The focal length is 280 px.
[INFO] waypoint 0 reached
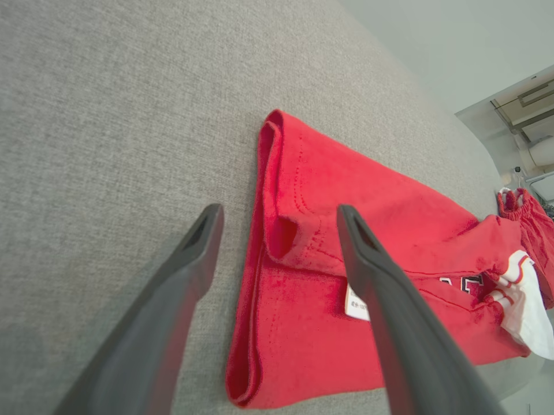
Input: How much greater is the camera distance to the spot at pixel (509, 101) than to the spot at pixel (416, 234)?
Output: 286.2 cm
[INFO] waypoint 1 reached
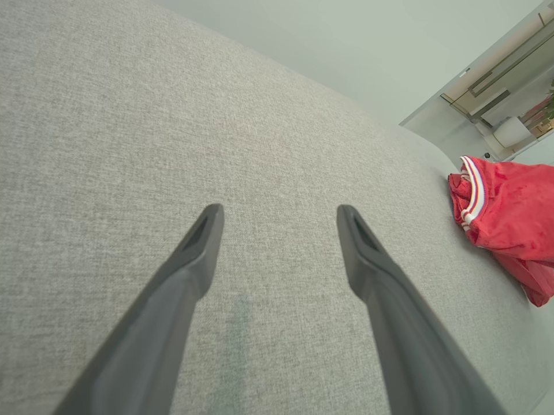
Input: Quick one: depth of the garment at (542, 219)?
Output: 36.3 cm
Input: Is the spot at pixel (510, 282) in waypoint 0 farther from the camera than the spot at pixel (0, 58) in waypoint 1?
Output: Yes
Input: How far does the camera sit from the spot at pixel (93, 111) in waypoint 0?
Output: 11.0 cm
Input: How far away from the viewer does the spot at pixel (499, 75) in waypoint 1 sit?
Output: 308.6 cm
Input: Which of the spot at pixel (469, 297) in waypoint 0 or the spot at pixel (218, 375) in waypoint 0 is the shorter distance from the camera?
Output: The spot at pixel (218, 375) in waypoint 0
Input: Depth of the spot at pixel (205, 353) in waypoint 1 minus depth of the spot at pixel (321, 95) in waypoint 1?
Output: -23.7 cm
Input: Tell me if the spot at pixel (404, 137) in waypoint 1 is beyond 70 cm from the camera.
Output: No
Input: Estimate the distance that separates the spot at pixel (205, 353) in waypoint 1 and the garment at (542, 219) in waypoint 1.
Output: 45.0 cm
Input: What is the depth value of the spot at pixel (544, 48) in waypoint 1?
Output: 284.8 cm
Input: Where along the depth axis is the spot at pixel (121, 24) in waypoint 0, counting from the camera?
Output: 12.5 cm
